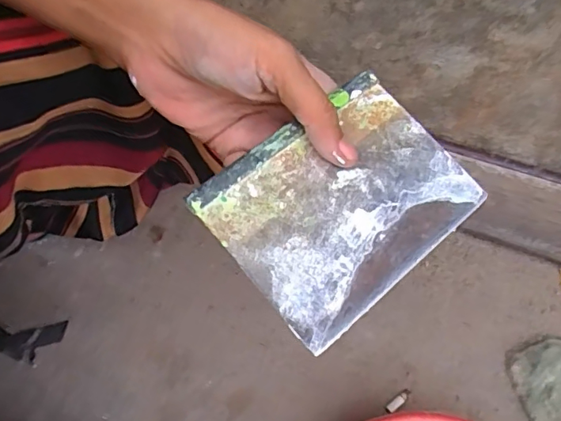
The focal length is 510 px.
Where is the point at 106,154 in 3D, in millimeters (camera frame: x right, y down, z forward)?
(-143, -46, 423)

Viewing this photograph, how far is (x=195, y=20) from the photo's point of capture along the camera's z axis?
0.226 metres

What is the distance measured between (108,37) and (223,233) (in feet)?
0.380

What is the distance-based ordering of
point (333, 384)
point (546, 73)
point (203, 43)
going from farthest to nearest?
point (333, 384), point (546, 73), point (203, 43)

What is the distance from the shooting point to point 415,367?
0.560 m

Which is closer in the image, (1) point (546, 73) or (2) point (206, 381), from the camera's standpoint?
(1) point (546, 73)

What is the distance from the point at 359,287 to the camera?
0.227 m

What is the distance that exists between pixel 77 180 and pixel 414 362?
393 millimetres

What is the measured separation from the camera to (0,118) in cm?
38.3

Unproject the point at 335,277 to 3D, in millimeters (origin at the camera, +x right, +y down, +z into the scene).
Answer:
(24, 30, 227)

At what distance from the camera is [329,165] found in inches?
9.63

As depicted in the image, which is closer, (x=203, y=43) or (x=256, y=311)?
(x=203, y=43)

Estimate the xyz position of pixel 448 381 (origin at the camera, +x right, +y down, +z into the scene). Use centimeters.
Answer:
(18.2, 18.5, 55.8)

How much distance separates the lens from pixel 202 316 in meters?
0.587

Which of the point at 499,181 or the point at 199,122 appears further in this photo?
the point at 499,181

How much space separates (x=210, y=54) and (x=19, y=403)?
1.614 ft

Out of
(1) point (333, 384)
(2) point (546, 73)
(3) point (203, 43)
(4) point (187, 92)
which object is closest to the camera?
(3) point (203, 43)

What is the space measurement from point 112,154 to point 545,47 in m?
0.368

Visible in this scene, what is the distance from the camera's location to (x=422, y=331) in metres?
0.573

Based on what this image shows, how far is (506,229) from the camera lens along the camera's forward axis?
55.8 centimetres

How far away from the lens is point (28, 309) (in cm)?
59.4

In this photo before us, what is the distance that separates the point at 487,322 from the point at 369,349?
0.143m

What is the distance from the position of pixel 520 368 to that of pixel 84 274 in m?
0.503
